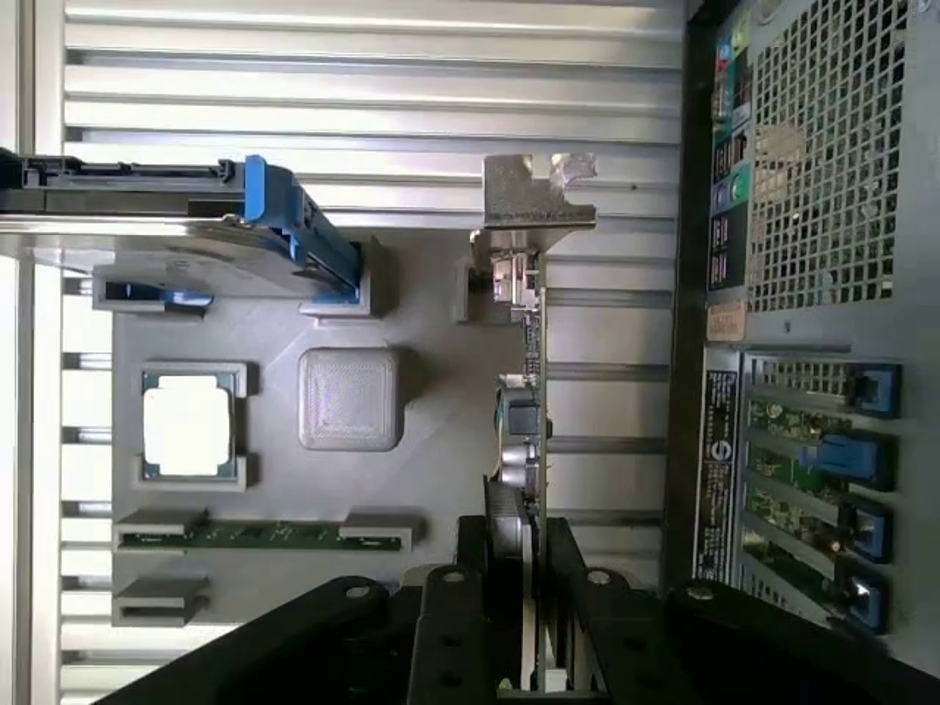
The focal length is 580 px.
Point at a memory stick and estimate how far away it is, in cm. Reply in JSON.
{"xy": [265, 532], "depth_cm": 29.1}
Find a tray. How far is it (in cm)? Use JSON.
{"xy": [441, 309], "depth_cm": 30.0}
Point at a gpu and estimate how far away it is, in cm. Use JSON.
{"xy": [525, 417], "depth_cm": 14.6}
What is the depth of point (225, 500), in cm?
30.1
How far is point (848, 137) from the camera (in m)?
0.185
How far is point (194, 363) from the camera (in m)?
0.287
